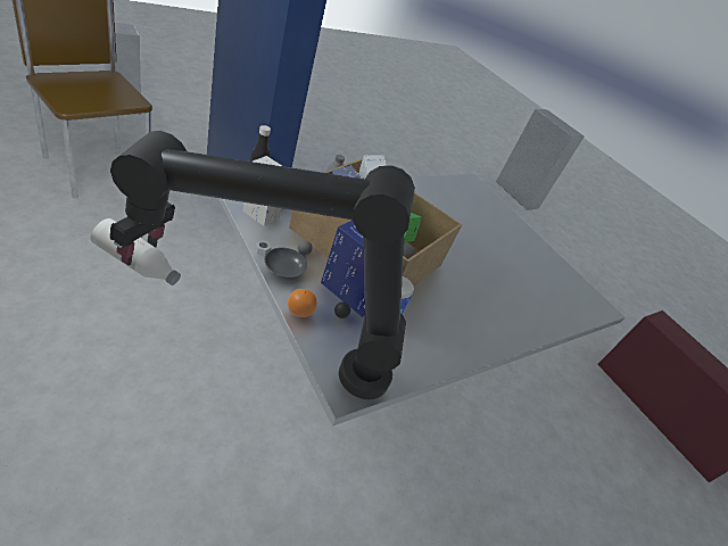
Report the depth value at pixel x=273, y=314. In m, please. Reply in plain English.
As far as I can tell, pixel x=273, y=314 is 2.24 m from the camera.

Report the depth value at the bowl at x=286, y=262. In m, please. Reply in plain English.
As far as I can tell, the bowl at x=286, y=262 is 1.35 m from the camera.

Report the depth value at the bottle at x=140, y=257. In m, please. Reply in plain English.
As far as I can tell, the bottle at x=140, y=257 is 0.97 m from the camera.

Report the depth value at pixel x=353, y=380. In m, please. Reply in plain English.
As far as I can tell, pixel x=353, y=380 is 1.08 m from the camera.

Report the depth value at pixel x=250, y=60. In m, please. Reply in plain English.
As far as I can tell, pixel x=250, y=60 is 2.20 m from the camera.

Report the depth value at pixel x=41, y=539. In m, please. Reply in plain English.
As far as I can tell, pixel x=41, y=539 is 1.38 m from the camera.

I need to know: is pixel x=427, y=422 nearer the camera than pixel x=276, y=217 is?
Nope

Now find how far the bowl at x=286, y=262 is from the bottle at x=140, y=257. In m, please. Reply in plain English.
Measured point to point, the bottle at x=140, y=257 and the bowl at x=286, y=262 are 0.44 m apart.

